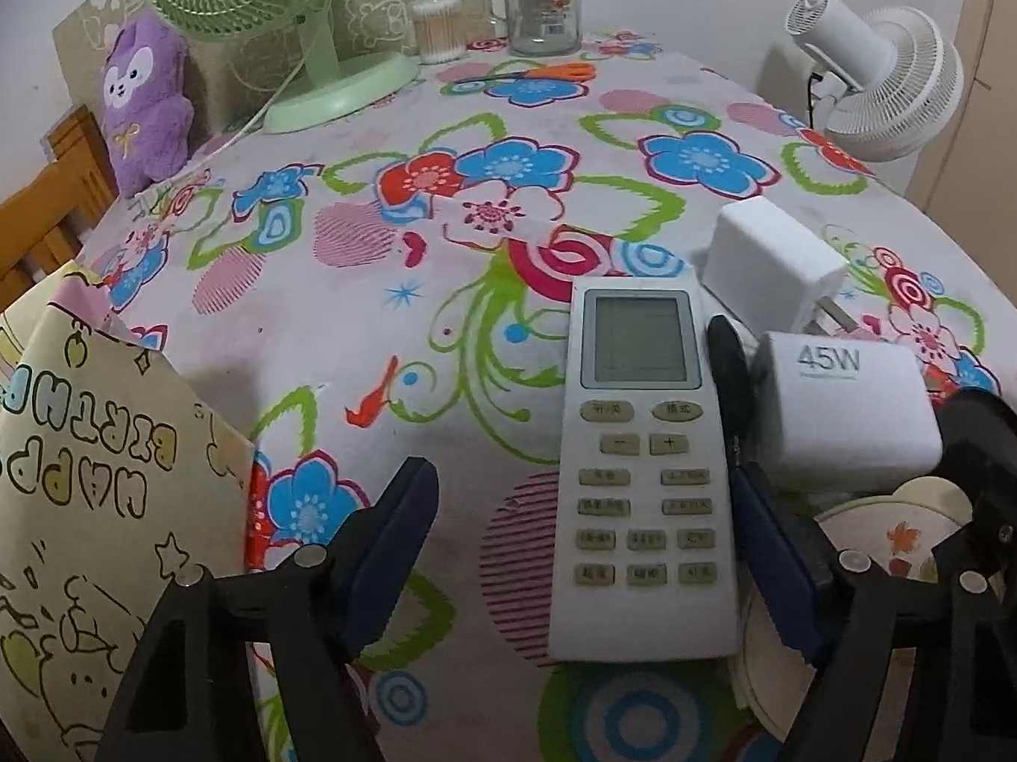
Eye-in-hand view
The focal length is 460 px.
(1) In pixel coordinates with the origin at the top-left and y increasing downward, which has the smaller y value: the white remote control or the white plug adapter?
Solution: the white plug adapter
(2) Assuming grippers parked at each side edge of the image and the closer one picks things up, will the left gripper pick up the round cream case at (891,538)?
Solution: no
